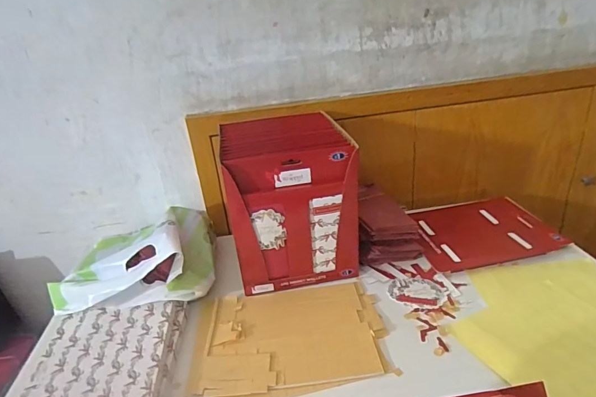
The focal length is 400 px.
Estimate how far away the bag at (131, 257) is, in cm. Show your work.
Endpoints: (47, 284), (215, 264)
True size ≈ 29.4 cm
Size in the image = sqrt((215 - 47)^2 + (284 - 264)^2) = 169 px
Distance = focal length * true size / size in the image = 400 * 29.4 / 169 = 69.6 cm
